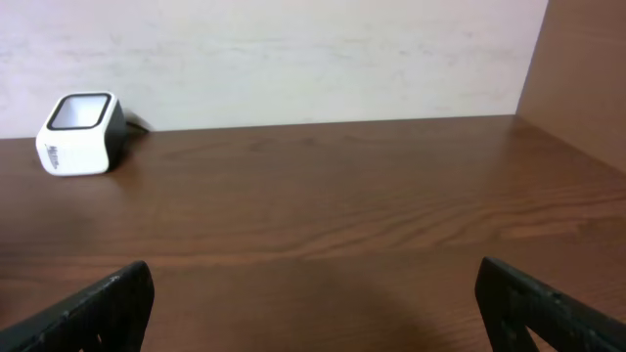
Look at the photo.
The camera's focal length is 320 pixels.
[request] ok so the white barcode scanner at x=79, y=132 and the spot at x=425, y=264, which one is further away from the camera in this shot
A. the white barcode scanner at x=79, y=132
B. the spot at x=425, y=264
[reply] A
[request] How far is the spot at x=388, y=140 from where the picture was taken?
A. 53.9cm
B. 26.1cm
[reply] A
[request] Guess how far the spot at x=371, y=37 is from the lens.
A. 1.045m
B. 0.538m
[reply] B
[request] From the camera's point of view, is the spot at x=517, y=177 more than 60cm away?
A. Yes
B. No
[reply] B
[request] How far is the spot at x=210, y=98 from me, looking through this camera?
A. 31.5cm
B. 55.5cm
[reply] B
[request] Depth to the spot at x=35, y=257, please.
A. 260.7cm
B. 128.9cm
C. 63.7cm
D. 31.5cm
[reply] D
